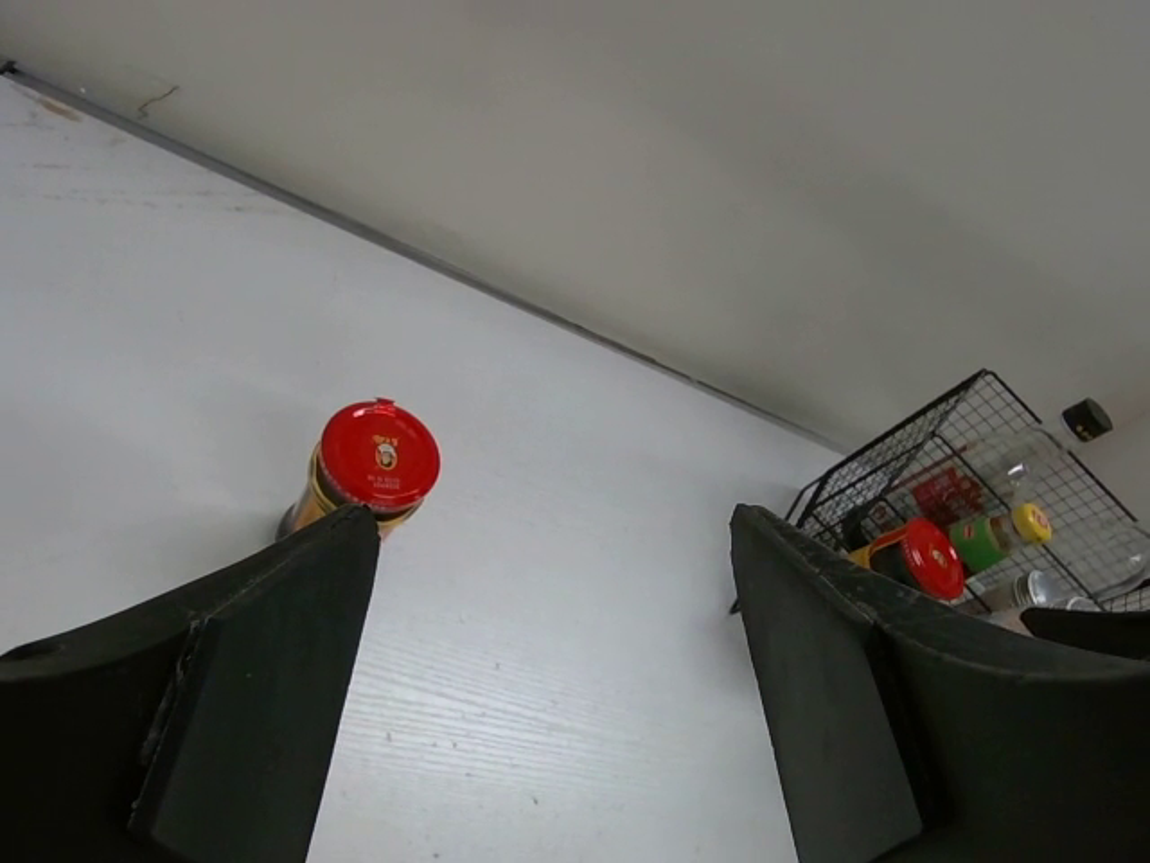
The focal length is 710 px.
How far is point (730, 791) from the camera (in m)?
0.535
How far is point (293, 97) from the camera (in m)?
0.567
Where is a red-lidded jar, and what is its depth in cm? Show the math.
Location: (374, 466)
Edge pixels: (312, 458), (420, 503)
Size in the image = sqrt((420 - 312)**2 + (503 - 458)**2) = 117 px
Real size ~ 6.0 cm
Distance from the camera = focal length * real size / size in the image = 710 * 6.0 / 117 = 36.4 cm
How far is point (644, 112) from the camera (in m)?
0.570
